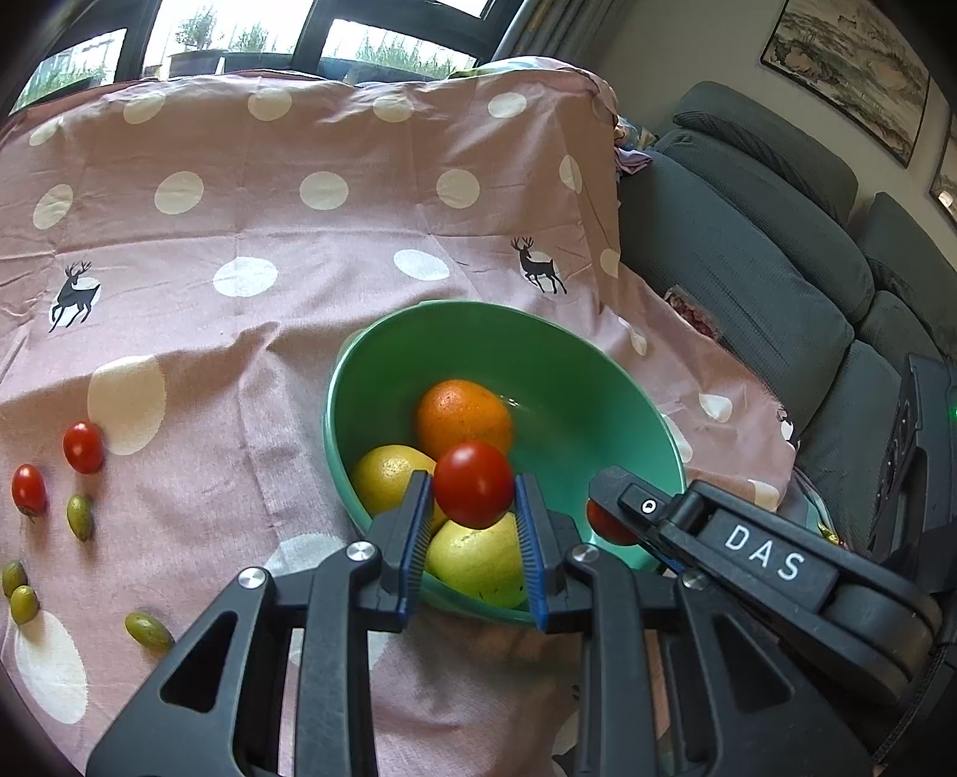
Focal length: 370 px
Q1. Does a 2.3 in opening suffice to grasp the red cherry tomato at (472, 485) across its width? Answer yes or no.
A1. Yes.

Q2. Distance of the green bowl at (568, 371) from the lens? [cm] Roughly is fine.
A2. 26

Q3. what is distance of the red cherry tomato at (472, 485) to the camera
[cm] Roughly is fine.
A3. 11

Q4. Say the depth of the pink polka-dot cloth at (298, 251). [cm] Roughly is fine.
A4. 34

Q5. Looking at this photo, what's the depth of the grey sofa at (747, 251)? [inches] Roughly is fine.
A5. 22

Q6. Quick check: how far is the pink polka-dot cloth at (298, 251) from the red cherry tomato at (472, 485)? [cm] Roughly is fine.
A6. 34

